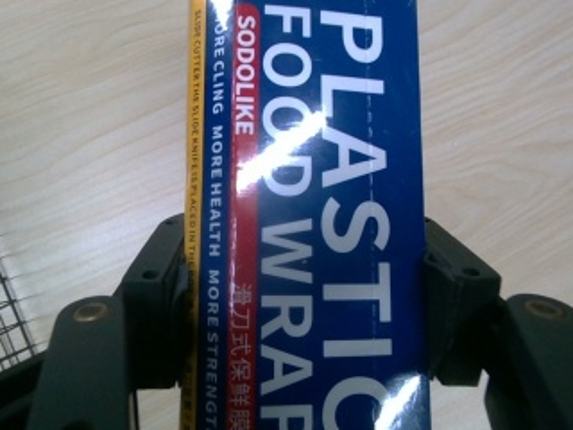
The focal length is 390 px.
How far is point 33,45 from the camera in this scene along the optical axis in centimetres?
21.7

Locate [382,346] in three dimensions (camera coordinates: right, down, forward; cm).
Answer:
(1.9, 2.7, 8.0)

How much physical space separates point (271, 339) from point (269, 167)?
0.035 m

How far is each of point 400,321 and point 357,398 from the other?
1.8 cm

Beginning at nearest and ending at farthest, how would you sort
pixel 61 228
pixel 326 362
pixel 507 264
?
pixel 326 362 → pixel 61 228 → pixel 507 264

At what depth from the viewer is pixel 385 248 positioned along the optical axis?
8.4cm

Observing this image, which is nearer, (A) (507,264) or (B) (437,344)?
(B) (437,344)

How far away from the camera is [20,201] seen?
209 millimetres

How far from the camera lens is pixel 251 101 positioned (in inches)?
3.25

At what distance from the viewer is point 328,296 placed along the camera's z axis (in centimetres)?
8.0

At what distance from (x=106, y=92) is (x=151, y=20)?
52mm

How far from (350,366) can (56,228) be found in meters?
0.197

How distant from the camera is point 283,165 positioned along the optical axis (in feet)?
0.269

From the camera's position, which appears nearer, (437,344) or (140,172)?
(437,344)

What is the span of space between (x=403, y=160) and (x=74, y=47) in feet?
0.725

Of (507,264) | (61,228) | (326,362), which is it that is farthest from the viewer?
(507,264)

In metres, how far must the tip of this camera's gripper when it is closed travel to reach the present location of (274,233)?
0.035

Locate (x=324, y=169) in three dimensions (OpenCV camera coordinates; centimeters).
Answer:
(0.8, -1.0, 8.4)

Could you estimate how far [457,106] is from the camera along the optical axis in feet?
0.842

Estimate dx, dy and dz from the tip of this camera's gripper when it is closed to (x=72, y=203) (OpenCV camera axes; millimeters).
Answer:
(-124, -14, 100)

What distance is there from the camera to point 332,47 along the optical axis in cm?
8.8

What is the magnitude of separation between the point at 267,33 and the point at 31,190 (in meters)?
0.191

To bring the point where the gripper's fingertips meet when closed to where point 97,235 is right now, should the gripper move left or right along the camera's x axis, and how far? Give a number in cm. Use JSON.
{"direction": "left", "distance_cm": 10.9}

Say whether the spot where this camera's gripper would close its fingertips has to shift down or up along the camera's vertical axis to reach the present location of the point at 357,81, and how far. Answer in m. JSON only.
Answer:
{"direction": "up", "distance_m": 0.037}

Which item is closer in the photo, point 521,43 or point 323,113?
point 323,113

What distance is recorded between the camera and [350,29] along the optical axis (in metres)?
0.090

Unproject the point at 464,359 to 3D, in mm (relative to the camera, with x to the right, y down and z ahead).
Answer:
(35, 28, 79)
